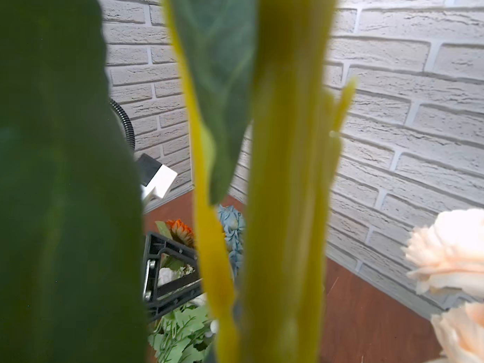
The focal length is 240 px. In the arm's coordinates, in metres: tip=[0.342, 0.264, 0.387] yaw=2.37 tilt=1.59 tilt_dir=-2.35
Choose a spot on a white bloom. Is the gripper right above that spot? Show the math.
White bloom: at (476, 245)
Going straight down, the gripper lands at: (249, 287)
Error right in the image ≈ 0.131 m
Error up in the image ≈ 0.034 m
Image right, in the arm's axes = (cos(yaw), sin(yaw)) = (cos(2.37), sin(2.37)) = (-0.717, 0.697)
Image up, in the arm's axes = (-sin(yaw), cos(yaw)) = (-0.697, -0.717)
Move = error right × image right + error up × image up = 0.131 × (-0.717, 0.697) + 0.034 × (-0.697, -0.717) = (-0.118, 0.067) m
Goal = tip + move = (0.342, 0.264) + (-0.118, 0.067) = (0.224, 0.331) m
Distance to move = √((-0.118)² + 0.067²) = 0.136 m
Lined up (within 0.02 m)? 0.136 ≥ 0.02, so no
